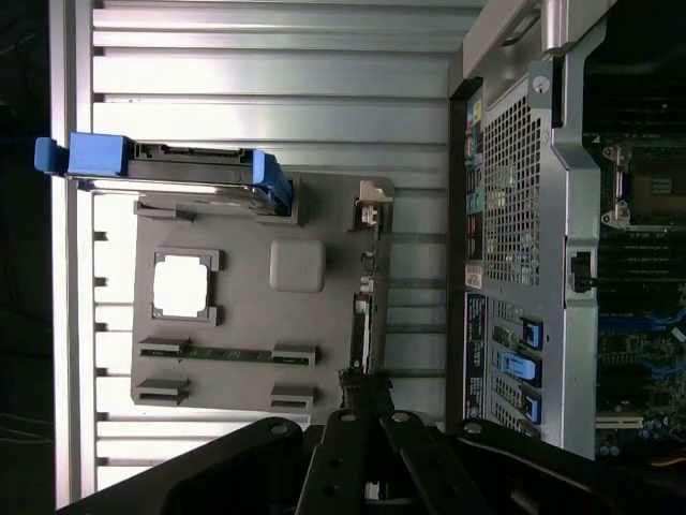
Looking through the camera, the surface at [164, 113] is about 0.37 meters away.
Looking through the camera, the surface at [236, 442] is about 0.09 meters away.
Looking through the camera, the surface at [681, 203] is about 0.35 meters away.
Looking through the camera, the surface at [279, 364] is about 0.34 meters away.
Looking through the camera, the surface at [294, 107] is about 0.37 meters away.
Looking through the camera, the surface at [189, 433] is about 0.37 meters away.
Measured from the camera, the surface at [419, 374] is 0.37 meters away.
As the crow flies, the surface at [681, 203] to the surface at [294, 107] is 0.34 meters.
